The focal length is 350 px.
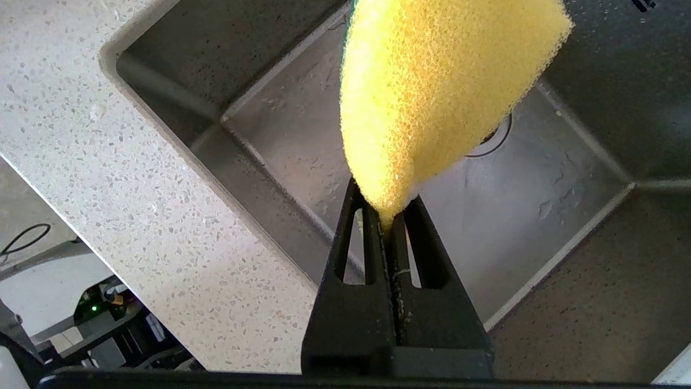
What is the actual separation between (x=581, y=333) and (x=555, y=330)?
0.107 ft

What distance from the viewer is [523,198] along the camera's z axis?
1.666 ft

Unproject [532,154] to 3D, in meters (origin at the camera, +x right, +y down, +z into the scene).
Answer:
(0.273, -0.059, 0.511)

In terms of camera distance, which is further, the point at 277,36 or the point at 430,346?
the point at 277,36

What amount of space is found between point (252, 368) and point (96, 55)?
10.79 inches

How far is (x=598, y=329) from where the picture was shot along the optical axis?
0.363 metres

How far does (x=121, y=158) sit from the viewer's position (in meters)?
0.271

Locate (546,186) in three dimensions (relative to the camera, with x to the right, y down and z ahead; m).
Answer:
(0.293, -0.013, 0.509)

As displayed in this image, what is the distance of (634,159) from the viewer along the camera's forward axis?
474 mm

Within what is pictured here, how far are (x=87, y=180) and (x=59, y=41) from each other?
4.36 inches

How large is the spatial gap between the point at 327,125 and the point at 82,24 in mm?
288

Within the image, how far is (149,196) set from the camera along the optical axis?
27.1 centimetres

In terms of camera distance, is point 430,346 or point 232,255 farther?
point 232,255

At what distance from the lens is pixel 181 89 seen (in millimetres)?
381

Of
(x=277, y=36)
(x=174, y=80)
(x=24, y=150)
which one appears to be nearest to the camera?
(x=24, y=150)

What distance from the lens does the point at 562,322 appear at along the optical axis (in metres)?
0.405

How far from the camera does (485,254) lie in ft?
1.642

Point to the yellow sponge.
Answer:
(432, 92)
